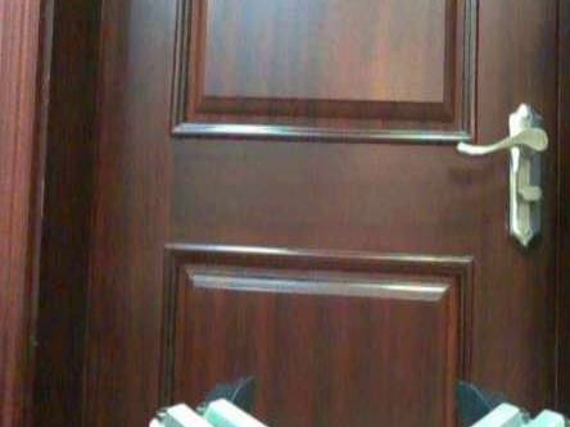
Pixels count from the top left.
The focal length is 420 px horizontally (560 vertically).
the spot at pixel (553,312) distance from viewpoint: 52.7 cm
the spot at pixel (105,359) depth value: 64.6 cm
camera depth of the spot at pixel (34,190): 57.4 cm
the spot at pixel (512,53) camera range: 57.5 cm
camera range to the spot at pixel (5,68): 59.0 cm
depth at the spot at pixel (58,308): 60.0 cm
distance camera to the spot at pixel (519,107): 56.5 cm
